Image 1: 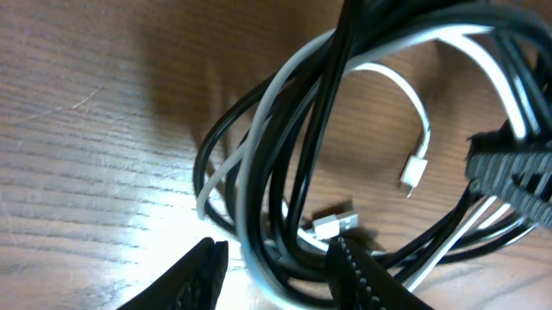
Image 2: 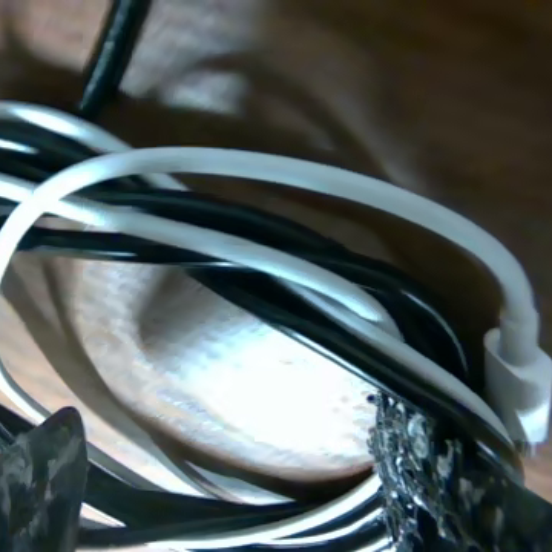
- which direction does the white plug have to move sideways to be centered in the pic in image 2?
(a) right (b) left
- b
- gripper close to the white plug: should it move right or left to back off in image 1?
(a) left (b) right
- a
